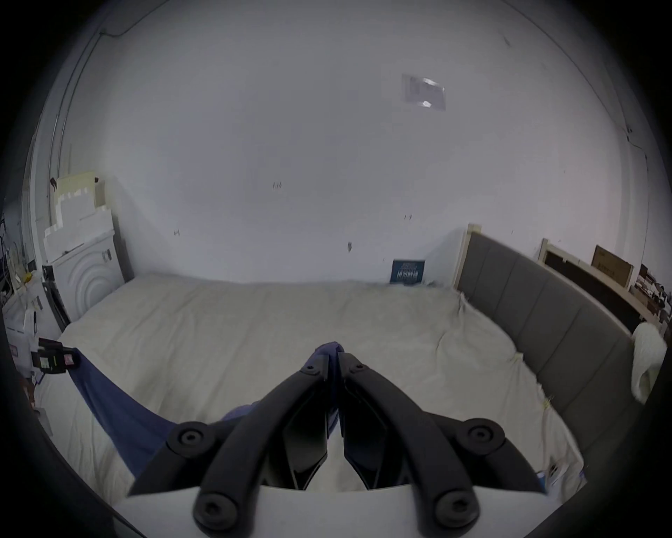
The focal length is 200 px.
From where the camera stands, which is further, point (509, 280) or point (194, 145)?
point (194, 145)

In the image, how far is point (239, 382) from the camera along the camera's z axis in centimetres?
42.8

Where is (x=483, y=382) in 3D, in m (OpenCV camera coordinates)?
(0.408, 0.314, 0.394)

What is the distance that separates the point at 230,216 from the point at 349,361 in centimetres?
99.9

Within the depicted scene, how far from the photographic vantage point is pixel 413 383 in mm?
440

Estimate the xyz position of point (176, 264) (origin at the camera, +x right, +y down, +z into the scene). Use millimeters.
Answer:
(-984, -33, 974)

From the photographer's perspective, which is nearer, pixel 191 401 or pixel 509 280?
pixel 191 401

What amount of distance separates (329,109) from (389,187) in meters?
0.451

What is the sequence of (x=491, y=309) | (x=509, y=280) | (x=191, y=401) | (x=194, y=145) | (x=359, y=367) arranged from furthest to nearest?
(x=194, y=145) → (x=491, y=309) → (x=509, y=280) → (x=191, y=401) → (x=359, y=367)

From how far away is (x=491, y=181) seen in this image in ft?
2.597

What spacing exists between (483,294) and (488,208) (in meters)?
0.516

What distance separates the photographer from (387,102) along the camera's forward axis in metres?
0.672

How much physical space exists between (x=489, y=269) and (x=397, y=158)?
2.048 feet

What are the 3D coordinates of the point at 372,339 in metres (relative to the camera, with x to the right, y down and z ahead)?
(0.114, 0.223, 0.602)

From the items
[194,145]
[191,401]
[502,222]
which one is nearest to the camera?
[191,401]

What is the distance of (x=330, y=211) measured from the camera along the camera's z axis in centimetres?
88.1

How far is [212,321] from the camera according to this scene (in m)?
0.647

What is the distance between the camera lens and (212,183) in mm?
809

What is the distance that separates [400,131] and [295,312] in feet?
2.969

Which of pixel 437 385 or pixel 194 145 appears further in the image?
pixel 194 145

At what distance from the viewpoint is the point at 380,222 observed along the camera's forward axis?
2.959 ft

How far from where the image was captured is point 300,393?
67 millimetres

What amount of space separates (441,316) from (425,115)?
900 millimetres
